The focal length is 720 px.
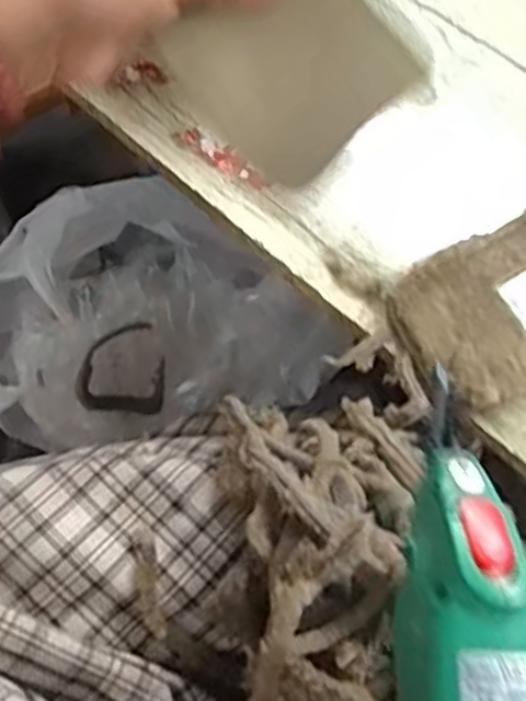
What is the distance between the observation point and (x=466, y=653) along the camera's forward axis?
0.23 m

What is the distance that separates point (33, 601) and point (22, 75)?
262 mm

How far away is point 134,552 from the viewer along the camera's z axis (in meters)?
0.38

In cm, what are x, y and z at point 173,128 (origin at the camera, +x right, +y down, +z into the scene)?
(-5.7, -14.1, 43.8)

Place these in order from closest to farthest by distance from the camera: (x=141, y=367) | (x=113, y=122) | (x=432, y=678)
(x=432, y=678)
(x=113, y=122)
(x=141, y=367)

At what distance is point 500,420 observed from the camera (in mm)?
415

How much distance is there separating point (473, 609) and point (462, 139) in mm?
318

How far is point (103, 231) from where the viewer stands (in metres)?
0.73

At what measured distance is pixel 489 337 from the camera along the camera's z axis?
41.2 centimetres

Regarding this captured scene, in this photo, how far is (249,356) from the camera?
2.337 ft

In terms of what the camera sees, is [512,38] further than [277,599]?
Yes

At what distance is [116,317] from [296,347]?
17.9 centimetres

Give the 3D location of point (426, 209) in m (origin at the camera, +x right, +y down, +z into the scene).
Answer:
(0.098, -0.087, 0.446)

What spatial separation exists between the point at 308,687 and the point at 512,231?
27.3cm

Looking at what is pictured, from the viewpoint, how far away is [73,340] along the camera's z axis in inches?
26.03

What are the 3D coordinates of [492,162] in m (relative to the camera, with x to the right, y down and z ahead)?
(0.142, -0.119, 0.460)

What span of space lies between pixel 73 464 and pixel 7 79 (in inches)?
8.36

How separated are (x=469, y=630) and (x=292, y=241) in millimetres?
248

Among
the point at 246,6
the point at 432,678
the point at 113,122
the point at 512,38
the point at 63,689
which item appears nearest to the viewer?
the point at 432,678

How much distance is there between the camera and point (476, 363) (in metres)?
0.41

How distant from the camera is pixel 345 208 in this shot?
436 mm

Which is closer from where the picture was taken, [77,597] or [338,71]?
[338,71]
